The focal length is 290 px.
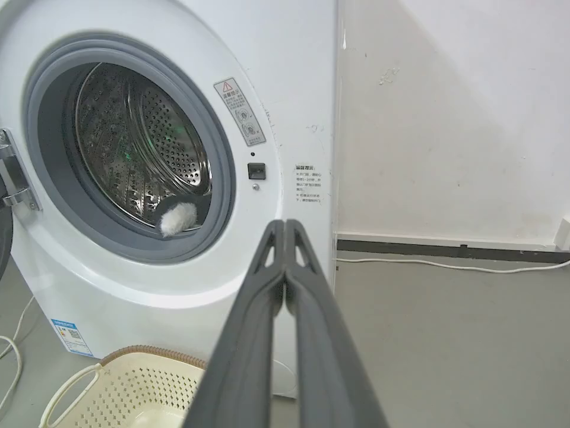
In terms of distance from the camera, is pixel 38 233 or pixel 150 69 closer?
pixel 150 69

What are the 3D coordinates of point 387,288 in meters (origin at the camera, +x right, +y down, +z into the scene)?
(0.296, 0.215, 0.848)

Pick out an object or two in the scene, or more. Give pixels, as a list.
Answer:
- white cable (450,266)

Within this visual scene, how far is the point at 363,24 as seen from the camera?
71.9 centimetres

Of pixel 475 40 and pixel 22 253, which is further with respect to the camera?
pixel 475 40

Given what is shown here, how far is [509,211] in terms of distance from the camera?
0.84m

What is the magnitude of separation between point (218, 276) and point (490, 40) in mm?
810

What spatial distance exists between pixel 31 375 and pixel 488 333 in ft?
3.58

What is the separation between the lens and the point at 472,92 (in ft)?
2.40

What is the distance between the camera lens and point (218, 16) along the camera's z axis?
0.28 metres

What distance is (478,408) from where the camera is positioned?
0.55 meters

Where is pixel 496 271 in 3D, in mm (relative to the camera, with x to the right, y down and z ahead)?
(628, 171, 868)

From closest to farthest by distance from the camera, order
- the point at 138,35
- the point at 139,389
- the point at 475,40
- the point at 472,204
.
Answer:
the point at 138,35, the point at 139,389, the point at 475,40, the point at 472,204

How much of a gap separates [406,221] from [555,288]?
432mm

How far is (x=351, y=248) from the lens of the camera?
1.01 m

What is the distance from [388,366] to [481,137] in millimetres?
627

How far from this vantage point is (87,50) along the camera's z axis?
341 millimetres

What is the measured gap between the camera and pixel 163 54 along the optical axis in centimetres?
33.1
